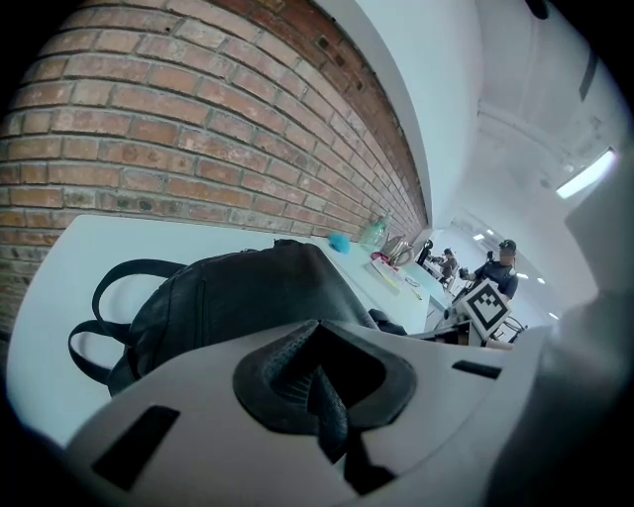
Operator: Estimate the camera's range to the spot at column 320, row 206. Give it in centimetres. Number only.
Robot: 62.6
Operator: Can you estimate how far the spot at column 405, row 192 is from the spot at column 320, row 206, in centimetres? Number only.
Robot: 88.3
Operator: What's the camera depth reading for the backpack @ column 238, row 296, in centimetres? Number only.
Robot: 16.3
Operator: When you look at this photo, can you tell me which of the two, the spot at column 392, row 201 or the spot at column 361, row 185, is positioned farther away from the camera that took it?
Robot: spot at column 392, row 201
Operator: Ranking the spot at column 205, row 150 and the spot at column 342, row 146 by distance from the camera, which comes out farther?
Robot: spot at column 342, row 146
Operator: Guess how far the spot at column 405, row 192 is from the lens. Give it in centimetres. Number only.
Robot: 107.1
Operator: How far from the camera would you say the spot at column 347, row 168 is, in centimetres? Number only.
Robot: 58.0
